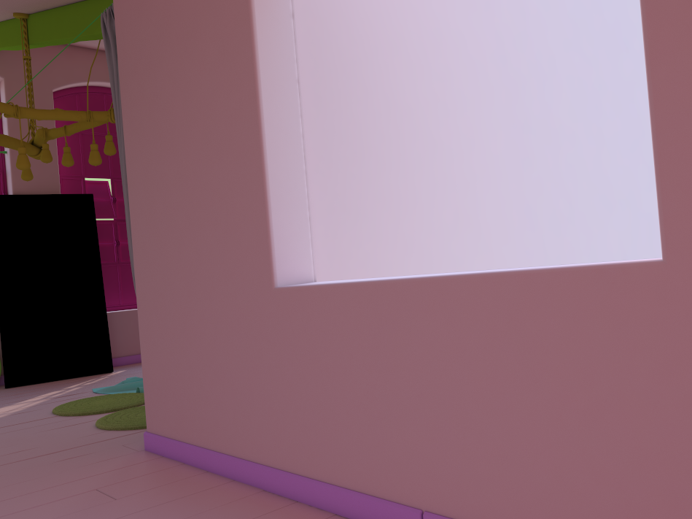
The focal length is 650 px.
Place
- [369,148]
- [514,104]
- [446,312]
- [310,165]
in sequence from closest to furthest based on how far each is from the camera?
[446,312]
[310,165]
[369,148]
[514,104]

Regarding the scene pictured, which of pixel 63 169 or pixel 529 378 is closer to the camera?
pixel 529 378

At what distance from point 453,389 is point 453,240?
5.98 feet

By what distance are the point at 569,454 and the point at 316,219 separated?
1699 mm

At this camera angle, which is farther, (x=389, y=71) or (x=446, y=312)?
(x=389, y=71)

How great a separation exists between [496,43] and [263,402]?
284 centimetres

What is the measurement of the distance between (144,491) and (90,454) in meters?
0.99

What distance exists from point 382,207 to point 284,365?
108 centimetres

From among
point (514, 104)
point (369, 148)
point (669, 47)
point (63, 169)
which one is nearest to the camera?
point (669, 47)

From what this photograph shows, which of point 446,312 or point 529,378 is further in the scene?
point 446,312

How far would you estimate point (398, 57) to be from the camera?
3.64m

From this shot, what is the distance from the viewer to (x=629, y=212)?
5.49m

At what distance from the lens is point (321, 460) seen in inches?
105

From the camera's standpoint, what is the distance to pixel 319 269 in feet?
10.3

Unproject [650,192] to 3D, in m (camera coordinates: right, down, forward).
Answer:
(2.73, -0.60, 5.80)

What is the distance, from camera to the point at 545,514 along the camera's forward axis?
1.91m

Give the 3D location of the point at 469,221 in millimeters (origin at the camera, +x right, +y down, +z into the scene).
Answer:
(763, -233, 3980)

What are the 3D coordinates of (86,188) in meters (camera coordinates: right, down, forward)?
(-3.41, -0.93, 8.51)

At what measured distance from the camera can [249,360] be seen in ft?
9.96

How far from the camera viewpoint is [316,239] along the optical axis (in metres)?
3.14

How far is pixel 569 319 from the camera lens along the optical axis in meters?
1.82

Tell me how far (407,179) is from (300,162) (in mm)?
825

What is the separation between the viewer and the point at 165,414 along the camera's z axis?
12.1 feet
